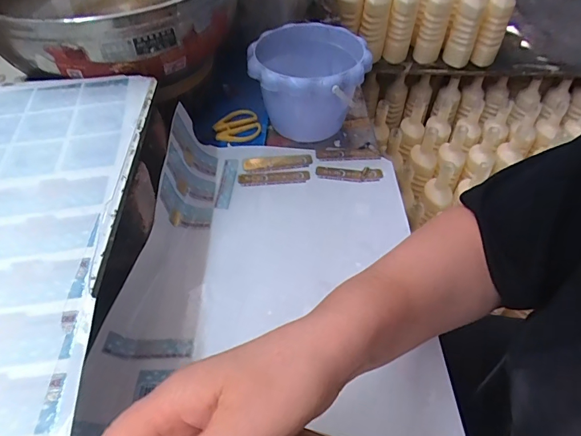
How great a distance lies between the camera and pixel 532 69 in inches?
52.39

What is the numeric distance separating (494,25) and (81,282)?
1.37 meters

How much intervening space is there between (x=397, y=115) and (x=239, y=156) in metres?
1.02

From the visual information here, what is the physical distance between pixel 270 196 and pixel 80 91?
0.784ft

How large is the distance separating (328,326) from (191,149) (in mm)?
363

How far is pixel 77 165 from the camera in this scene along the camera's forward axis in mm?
368

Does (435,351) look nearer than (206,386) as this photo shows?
No

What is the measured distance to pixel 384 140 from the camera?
123.0 centimetres

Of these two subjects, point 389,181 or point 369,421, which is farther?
point 389,181

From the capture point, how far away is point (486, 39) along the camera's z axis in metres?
1.26

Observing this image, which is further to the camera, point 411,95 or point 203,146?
point 411,95

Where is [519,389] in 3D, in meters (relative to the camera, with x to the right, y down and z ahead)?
(0.154, 0.116, 0.281)

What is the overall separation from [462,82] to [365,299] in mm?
1307

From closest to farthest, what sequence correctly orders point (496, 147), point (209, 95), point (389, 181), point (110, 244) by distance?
point (110, 244), point (389, 181), point (209, 95), point (496, 147)

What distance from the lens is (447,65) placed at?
132.7 cm

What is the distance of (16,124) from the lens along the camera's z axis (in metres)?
0.41

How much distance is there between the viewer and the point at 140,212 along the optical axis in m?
0.39

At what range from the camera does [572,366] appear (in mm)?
239

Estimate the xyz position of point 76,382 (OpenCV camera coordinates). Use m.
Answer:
(-0.129, 0.099, 0.251)

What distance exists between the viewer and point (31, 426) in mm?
235

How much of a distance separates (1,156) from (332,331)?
1.133 ft

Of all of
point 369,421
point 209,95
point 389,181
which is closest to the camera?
point 369,421

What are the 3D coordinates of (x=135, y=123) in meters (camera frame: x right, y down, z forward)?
(-0.147, -0.090, 0.397)
